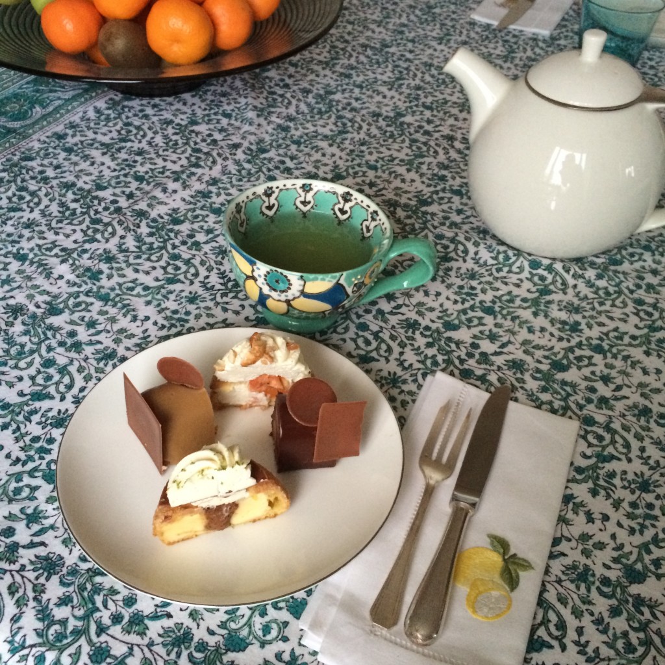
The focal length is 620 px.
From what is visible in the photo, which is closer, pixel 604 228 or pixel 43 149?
pixel 604 228

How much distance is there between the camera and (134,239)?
816 mm

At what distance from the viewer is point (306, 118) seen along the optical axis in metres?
1.06

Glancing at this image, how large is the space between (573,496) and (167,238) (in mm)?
580

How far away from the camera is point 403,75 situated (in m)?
1.19

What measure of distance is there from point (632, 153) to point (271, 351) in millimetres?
449

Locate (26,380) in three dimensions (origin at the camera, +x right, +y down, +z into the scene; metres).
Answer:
(-0.32, 0.05, 0.64)

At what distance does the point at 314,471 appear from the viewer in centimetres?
55

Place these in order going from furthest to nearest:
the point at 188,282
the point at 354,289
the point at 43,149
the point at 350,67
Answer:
the point at 350,67 > the point at 43,149 > the point at 188,282 > the point at 354,289

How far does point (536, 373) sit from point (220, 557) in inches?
15.4

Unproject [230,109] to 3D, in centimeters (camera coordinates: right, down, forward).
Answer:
(-18, -39, 107)

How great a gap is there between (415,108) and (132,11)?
49cm

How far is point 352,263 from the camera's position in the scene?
69 cm

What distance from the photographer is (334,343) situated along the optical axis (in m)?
0.70

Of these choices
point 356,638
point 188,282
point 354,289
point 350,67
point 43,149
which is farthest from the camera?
point 350,67

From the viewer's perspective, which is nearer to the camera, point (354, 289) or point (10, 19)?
point (354, 289)

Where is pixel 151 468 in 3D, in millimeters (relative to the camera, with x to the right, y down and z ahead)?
(-159, 120, 543)

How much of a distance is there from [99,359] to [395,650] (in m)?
0.42

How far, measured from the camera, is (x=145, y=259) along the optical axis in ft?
2.59

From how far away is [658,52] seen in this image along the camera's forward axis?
4.17 feet

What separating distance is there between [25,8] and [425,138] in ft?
2.26

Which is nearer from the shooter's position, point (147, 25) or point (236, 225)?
point (236, 225)

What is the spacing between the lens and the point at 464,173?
3.16ft
